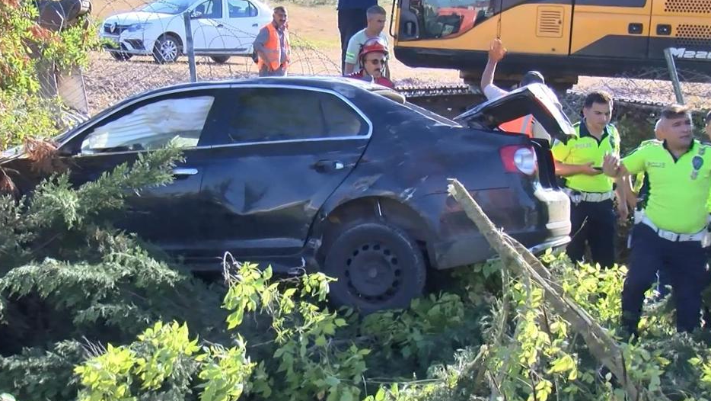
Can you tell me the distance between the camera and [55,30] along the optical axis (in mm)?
6361

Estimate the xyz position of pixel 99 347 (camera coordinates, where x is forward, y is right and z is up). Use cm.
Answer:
(452, -124, -71)

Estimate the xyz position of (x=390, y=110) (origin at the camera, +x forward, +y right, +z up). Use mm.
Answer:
(6005, 223, 576)

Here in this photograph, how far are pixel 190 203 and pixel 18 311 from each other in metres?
1.49

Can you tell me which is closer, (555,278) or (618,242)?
(555,278)

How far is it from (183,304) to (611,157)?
268 cm

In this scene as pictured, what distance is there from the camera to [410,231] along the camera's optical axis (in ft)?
19.3

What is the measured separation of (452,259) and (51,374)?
2.56 m

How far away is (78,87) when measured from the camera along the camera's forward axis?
918 centimetres

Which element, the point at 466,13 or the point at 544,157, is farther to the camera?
the point at 466,13

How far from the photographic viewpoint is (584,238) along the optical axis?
710cm

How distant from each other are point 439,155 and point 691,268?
1.64 m

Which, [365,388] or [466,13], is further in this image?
[466,13]

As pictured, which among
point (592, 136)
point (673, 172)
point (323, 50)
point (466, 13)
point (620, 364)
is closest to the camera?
point (620, 364)

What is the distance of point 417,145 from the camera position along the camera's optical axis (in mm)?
5878

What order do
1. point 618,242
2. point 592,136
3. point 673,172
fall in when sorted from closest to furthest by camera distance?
1. point 673,172
2. point 592,136
3. point 618,242

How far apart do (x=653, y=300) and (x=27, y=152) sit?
4.22 m

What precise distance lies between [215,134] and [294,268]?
1.05 metres

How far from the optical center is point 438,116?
240 inches

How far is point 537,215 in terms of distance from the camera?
5.88 metres

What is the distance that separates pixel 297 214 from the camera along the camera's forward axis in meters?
5.97

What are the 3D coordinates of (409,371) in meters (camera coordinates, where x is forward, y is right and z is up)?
(4.98, 0.29, -0.91)

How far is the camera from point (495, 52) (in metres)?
8.50
